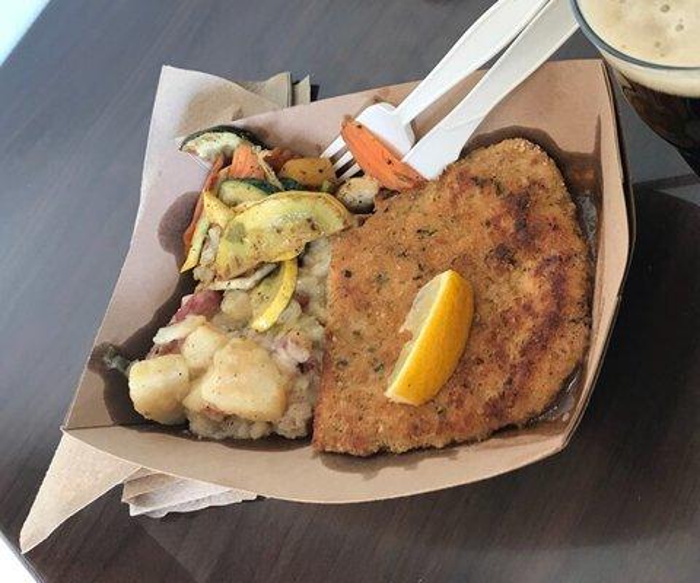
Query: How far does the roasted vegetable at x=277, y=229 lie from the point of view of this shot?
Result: Estimated at 0.622 m.
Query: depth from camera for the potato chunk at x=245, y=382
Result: About 0.580 m from the camera.
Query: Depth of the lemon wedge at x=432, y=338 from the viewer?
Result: Its depth is about 0.532 m.
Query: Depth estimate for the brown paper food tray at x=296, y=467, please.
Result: That's 0.558 m.
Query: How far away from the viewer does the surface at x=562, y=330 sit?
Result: Somewhere near 0.536 m.
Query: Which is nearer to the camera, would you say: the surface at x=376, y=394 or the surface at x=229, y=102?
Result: Should be the surface at x=376, y=394.
